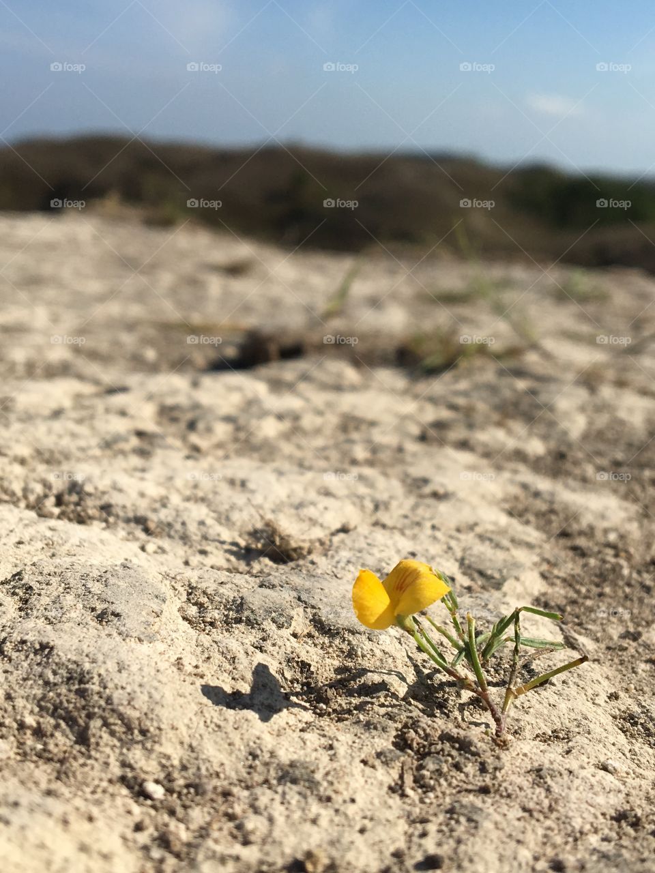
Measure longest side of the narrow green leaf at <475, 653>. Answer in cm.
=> ~1.2 cm
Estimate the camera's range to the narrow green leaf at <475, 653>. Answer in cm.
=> ~17.2 cm
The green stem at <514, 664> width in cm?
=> ~0.1 cm
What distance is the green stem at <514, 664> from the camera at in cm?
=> ~17.3 cm
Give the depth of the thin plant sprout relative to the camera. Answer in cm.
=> ~17.5 cm
